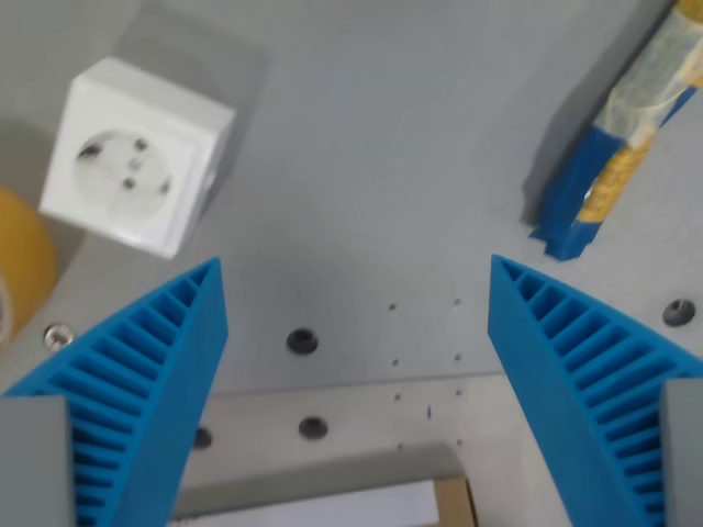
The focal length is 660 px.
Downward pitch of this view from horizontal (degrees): 65 degrees
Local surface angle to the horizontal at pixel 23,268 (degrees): 88 degrees
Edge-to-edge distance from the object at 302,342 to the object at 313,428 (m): 0.04 m
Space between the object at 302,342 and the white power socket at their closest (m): 0.09 m
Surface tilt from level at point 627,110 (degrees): 67 degrees
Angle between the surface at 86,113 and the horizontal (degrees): 4 degrees
